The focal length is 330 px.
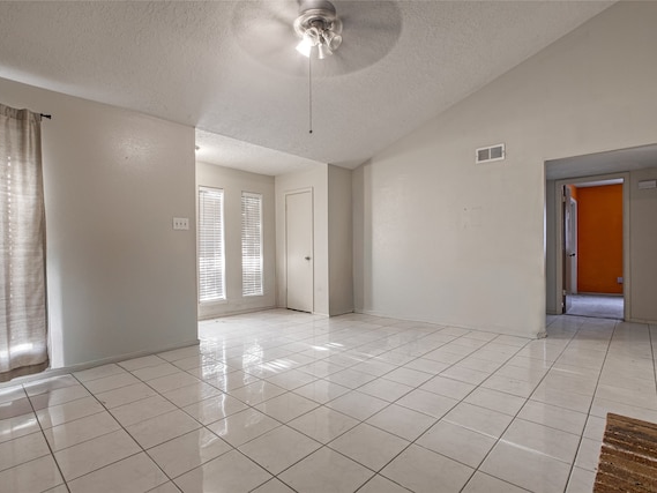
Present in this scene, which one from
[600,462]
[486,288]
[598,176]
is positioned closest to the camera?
[600,462]

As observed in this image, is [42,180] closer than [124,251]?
Yes

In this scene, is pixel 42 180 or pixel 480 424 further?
pixel 42 180

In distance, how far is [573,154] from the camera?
4.03 m

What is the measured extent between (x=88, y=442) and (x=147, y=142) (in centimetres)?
296

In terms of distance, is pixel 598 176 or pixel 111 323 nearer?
pixel 111 323

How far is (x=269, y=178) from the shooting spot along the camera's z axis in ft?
21.9

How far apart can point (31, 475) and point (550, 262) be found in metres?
6.76

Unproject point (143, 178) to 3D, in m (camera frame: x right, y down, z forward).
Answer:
(-2.06, -0.76, 3.66)

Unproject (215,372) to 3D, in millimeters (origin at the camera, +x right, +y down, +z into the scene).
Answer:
(-1098, 1218, 3185)

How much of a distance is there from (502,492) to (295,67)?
12.5 feet

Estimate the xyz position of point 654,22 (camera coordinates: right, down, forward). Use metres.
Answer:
(3.48, -2.39, 3.58)

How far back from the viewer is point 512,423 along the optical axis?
87.8 inches

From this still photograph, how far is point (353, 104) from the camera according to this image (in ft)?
14.2

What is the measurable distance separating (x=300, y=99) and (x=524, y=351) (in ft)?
12.9

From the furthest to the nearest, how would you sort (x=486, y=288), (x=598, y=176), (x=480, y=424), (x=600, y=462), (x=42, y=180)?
(x=598, y=176) → (x=486, y=288) → (x=42, y=180) → (x=480, y=424) → (x=600, y=462)

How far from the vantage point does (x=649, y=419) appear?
2251 mm

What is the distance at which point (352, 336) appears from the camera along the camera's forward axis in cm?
448

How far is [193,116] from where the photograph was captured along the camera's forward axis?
12.6ft

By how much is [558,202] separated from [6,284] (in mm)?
7422

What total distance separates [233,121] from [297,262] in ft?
9.79

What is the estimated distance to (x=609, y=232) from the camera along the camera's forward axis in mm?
8059

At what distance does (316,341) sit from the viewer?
14.0 ft
